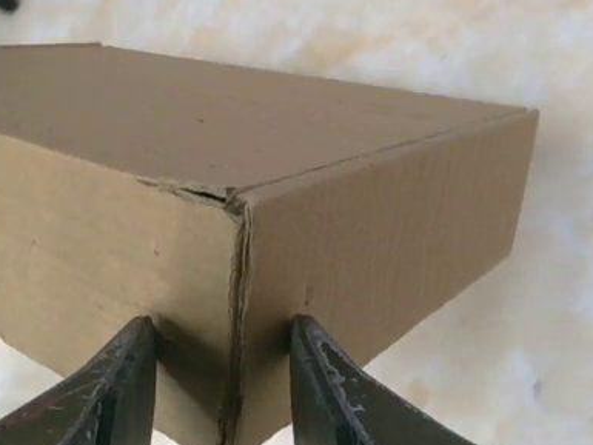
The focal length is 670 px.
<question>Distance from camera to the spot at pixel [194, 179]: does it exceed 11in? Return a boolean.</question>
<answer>false</answer>
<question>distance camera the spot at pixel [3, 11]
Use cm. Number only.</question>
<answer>54.8</answer>
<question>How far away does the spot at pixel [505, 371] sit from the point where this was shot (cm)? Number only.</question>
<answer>31.8</answer>
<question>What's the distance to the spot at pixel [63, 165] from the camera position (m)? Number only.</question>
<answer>0.149</answer>
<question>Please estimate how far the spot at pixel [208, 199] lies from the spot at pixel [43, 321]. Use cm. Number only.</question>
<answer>7.2</answer>
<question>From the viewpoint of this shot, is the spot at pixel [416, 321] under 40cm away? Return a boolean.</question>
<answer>true</answer>
